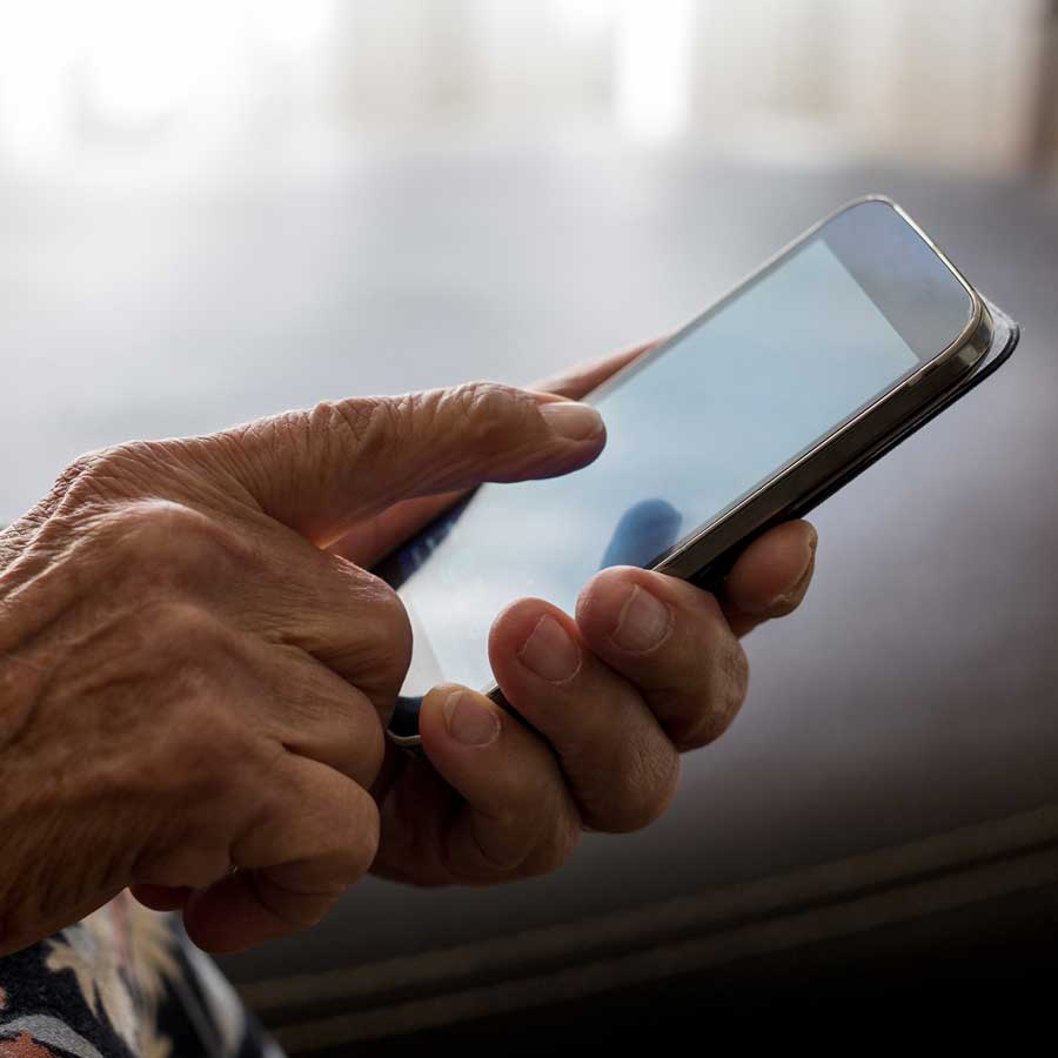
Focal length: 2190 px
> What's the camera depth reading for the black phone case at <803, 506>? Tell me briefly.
About 14.9 inches from the camera.
